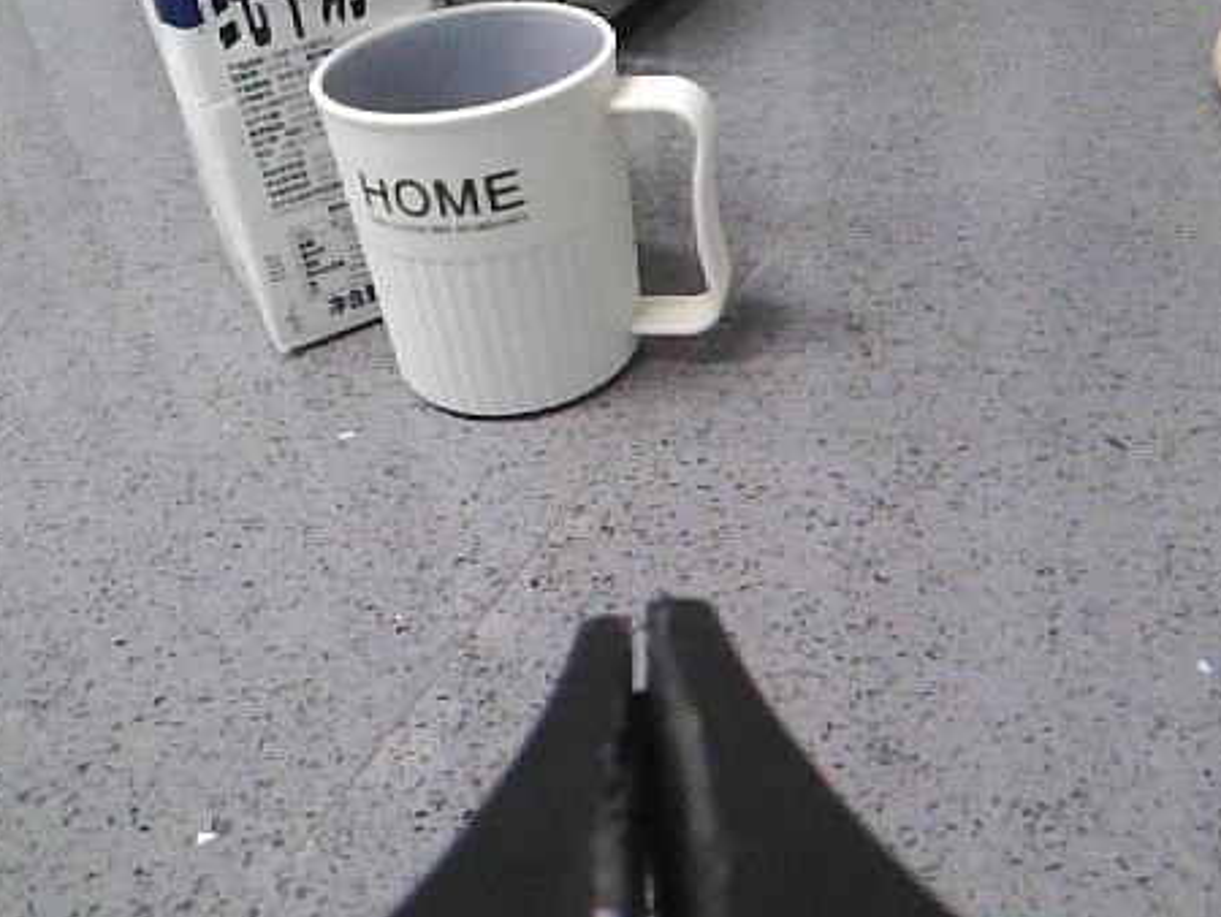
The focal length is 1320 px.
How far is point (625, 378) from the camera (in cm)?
38.7
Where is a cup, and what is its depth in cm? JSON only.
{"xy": [489, 212], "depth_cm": 33.6}
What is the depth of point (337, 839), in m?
0.27
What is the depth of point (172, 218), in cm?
52.5
